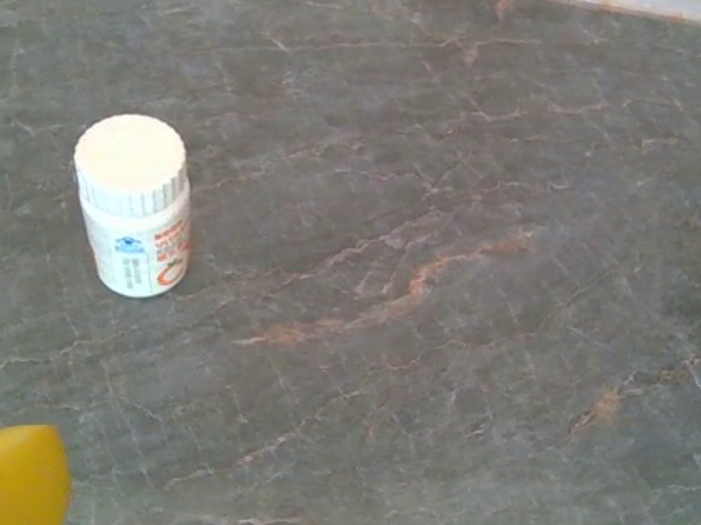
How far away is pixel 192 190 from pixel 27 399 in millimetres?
129

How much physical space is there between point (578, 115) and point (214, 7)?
0.26m

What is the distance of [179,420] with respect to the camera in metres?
0.29

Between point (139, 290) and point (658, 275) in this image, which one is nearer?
point (139, 290)

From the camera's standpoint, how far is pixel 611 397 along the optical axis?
1.103 ft

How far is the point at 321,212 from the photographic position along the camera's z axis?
363 mm

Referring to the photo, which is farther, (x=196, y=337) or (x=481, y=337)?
(x=481, y=337)

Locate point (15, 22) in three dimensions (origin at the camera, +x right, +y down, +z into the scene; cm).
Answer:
(-20.2, -14.5, 39.3)

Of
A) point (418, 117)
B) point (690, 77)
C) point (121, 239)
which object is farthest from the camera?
point (690, 77)

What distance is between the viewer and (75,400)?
287mm

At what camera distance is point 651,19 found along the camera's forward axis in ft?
1.76

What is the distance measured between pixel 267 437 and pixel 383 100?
22.7 cm

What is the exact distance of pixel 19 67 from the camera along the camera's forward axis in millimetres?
376

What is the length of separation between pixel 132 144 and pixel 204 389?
112 millimetres

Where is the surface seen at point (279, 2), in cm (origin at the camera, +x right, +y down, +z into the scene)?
(-5.0, -18.3, 45.1)

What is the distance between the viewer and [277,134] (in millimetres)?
386

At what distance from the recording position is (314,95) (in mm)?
409

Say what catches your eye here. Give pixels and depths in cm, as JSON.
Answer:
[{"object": "white bottle", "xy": [134, 205], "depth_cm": 25.6}]
